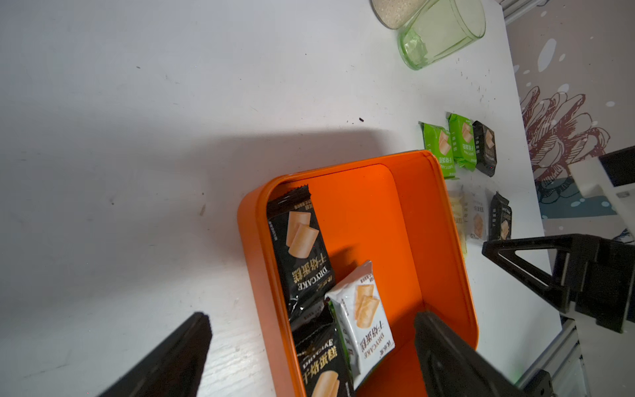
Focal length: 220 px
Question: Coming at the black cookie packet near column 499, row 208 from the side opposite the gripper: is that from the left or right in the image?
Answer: right

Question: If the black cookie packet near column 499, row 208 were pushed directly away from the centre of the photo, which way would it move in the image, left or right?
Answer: right

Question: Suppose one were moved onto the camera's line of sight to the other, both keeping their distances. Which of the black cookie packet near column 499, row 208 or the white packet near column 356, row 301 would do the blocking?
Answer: the white packet

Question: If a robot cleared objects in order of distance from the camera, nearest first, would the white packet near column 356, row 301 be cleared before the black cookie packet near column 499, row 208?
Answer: yes

